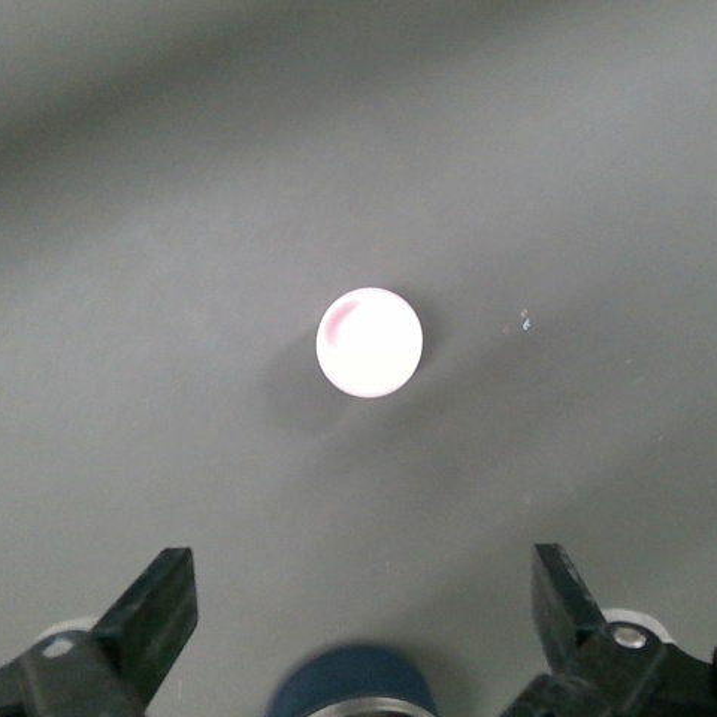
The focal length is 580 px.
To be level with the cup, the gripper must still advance 11.3 inches.
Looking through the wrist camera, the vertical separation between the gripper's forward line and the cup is 2.2 inches up.
